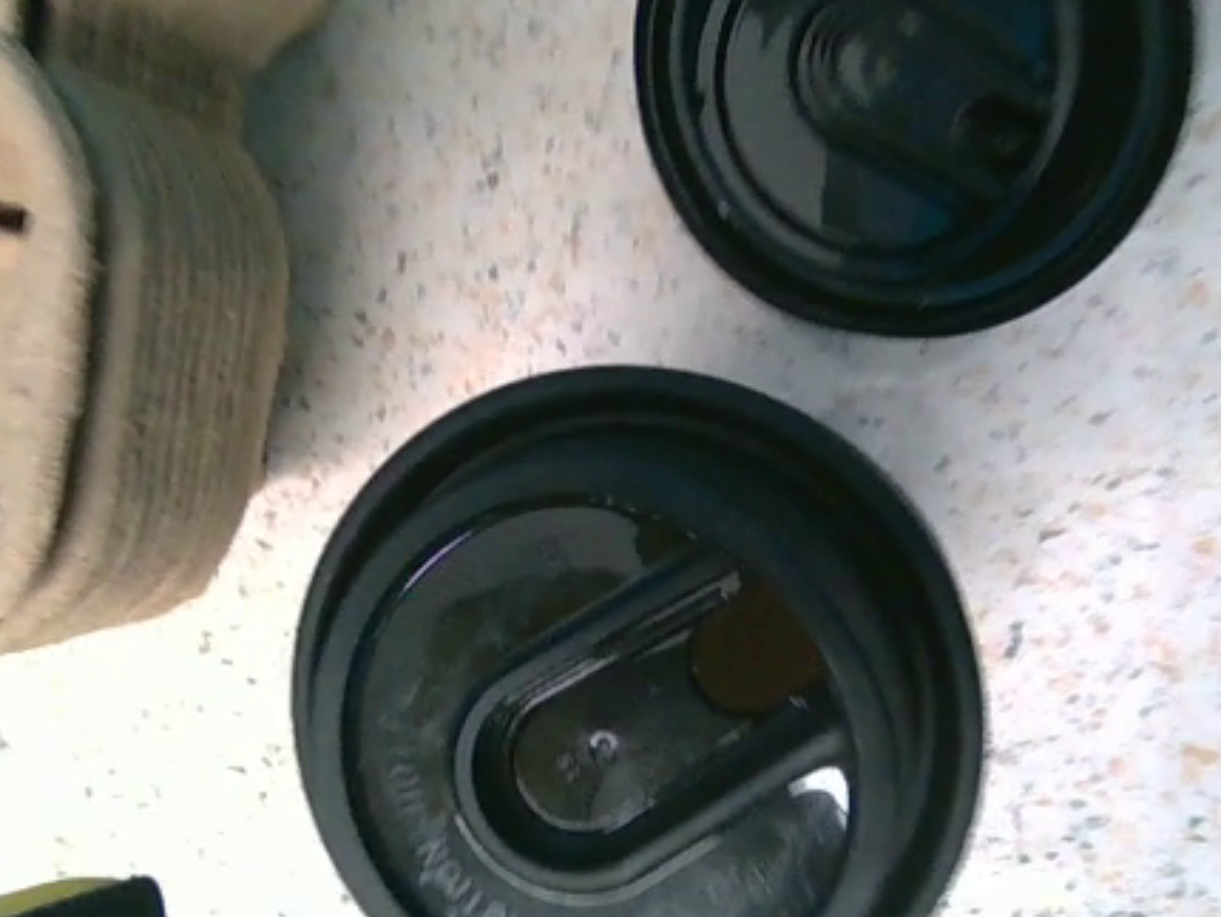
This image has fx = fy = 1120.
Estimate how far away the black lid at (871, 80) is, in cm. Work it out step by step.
True size ≈ 8.8 cm
Edges: (640, 80), (1188, 80)
Size in pixels = 1188 - 640 = 548 px
Depth = focal length · true size / size in pixels = 1120 · 8.8 / 548 = 18.0 cm
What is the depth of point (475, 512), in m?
0.129
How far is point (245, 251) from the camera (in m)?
0.195
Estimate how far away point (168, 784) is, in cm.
27.4
